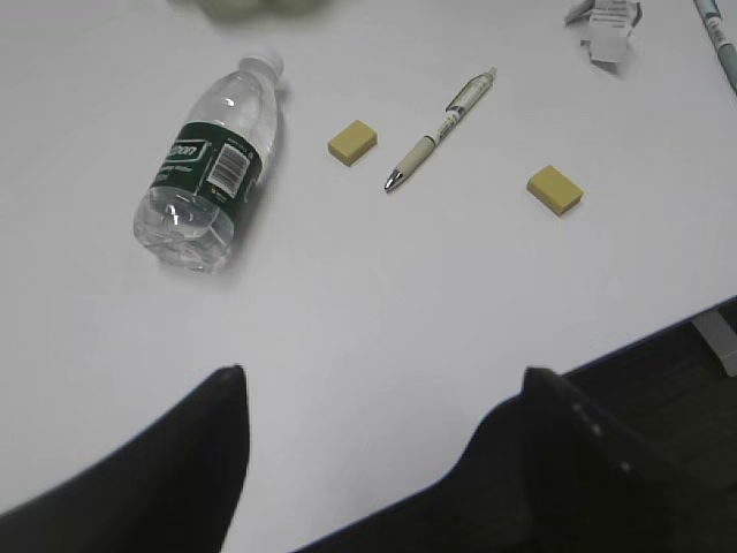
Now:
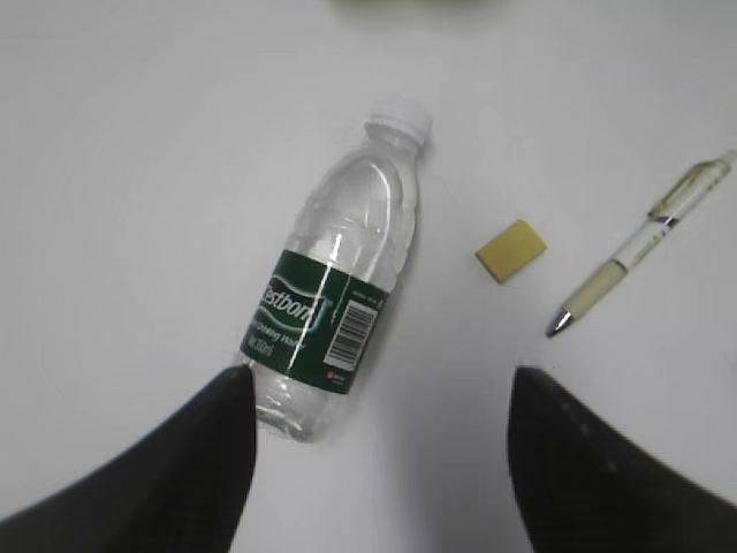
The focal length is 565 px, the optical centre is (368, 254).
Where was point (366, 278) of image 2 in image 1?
[238, 133]
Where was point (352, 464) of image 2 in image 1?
[246, 298]
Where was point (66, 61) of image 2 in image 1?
[24, 79]
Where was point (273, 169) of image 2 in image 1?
[177, 120]
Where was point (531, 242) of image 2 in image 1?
[366, 131]
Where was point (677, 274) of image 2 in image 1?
[473, 143]
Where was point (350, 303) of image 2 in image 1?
[226, 145]
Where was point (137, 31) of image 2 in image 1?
[78, 57]
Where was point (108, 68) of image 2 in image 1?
[55, 79]
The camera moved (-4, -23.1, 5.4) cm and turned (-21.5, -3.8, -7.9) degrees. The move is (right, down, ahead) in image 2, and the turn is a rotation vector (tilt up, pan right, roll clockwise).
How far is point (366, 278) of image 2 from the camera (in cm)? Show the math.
Match in image 1: (238, 133)
Lens distortion: small
Without the rotation = (238, 133) rotated by (21.5, 3.8, 7.9) degrees = (295, -135)
Shift in y = -135 - 278 = -413 px
Pixels from centre = -135 - 254 = -389 px
Depth = (focal length · move down - pixels from centre · move ahead) / shift = (565 · (-23.1) - (-389) · 5.4) / (-413) = (-13051.5 - (-2100.6)) / (-413) = -10950.9 / (-413) = 26.5 cm
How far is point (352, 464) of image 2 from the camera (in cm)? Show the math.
Match in image 1: (246, 298)
Lens distortion: small
Without the rotation = (246, 298) rotated by (21.5, 3.8, 7.9) degrees = (290, 67)
Shift in y = 67 - 464 = -397 px
Pixels from centre = 67 - 254 = -187 px
Depth = (focal length · move down - pixels from centre · move ahead) / shift = (565 · (-23.1) - (-187) · 5.4) / (-397) = (-13051.5 - (-1009.8)) / (-397) = -12041.7 / (-397) = 30.3 cm
